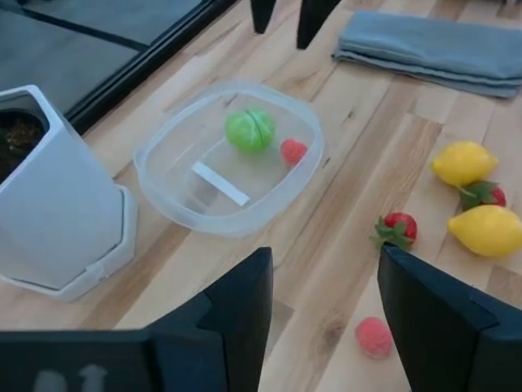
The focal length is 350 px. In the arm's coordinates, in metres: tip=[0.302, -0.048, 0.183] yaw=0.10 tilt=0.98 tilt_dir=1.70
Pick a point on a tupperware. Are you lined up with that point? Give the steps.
Tupperware: pixel (235, 198)
Spot straight below the gripper: (318, 376)
Gap right in the picture ~ -0.078 m
Gap up in the picture ~ 0.167 m
Picture right, in the arm's axes = (cos(yaw), sin(yaw)) = (cos(0.10), sin(0.10)) = (0.995, 0.100)
Picture up, in the arm's axes = (-sin(yaw), cos(yaw)) = (-0.100, 0.995)
Move = gap right * picture right + gap up * picture up = -0.078 * (0.995, 0.100) + 0.167 * (-0.100, 0.995) = (-0.094, 0.158) m
New position = tip + move = (0.302, -0.048) + (-0.094, 0.158) = (0.208, 0.110) m
Length of the move = sqrt((-0.094)**2 + 0.158**2) = 0.184 m
Lined up (within 0.02 m)? 0.184 >= 0.02, so no
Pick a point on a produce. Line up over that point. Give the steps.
Produce: pixel (401, 228)
Spot straight below the gripper: (318, 376)
Gap right in the picture ~ 0.075 m
Gap up in the picture ~ 0.106 m
Picture right, in the arm's axes = (cos(yaw), sin(yaw)) = (cos(0.10), sin(0.10)) = (0.995, 0.100)
Picture up, in the arm's axes = (-sin(yaw), cos(yaw)) = (-0.100, 0.995)
Move = gap right * picture right + gap up * picture up = 0.075 * (0.995, 0.100) + 0.106 * (-0.100, 0.995) = (0.064, 0.113) m
New position = tip + move = (0.302, -0.048) + (0.064, 0.113) = (0.366, 0.065) m
Length of the move = sqrt(0.064**2 + 0.113**2) = 0.130 m
Lined up already (within 0.02 m)? 0.130 >= 0.02, so no
